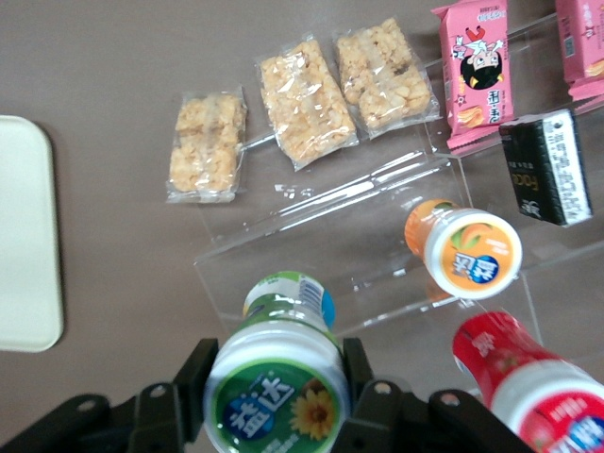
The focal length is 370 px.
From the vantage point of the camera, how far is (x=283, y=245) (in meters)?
0.396

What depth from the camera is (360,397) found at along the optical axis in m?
0.101

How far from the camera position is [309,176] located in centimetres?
38.2

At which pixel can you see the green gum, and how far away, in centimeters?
(276, 394), 12.6 centimeters

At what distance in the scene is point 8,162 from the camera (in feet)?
1.290

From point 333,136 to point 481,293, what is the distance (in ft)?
0.583

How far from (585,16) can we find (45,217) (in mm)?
547

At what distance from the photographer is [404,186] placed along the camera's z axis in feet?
1.238

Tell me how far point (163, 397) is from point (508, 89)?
328 mm

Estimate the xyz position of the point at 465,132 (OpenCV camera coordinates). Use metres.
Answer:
(0.140, -0.083, 0.317)

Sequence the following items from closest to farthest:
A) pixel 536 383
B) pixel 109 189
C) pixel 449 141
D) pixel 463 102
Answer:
pixel 536 383 < pixel 463 102 < pixel 449 141 < pixel 109 189

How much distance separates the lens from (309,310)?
6.50 inches

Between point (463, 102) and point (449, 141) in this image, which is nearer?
point (463, 102)

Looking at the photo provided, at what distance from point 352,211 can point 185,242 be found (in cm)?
18.6

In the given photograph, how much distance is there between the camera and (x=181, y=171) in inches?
13.24

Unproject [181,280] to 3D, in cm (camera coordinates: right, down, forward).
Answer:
(-14.1, 6.1, 41.0)

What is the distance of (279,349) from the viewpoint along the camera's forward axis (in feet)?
0.413

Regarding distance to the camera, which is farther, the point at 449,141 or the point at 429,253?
the point at 449,141
